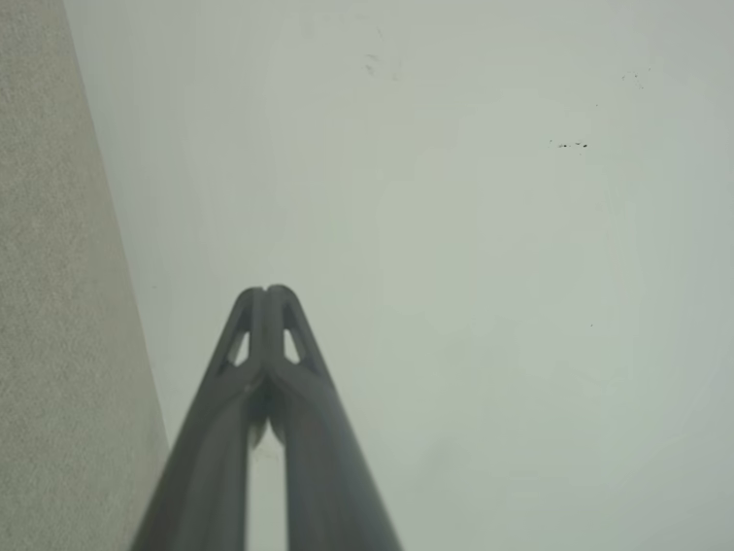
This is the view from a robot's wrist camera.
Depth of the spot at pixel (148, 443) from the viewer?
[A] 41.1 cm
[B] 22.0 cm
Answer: [A]
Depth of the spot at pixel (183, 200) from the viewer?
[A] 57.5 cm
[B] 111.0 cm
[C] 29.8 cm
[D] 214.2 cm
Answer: [A]
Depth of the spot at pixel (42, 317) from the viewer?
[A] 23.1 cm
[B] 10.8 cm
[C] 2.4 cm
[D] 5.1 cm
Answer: [A]
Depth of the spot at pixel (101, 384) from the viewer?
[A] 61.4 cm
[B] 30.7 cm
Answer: [B]
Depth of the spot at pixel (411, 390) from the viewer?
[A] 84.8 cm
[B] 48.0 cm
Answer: [A]
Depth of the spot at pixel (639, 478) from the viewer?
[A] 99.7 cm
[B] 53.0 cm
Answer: [A]
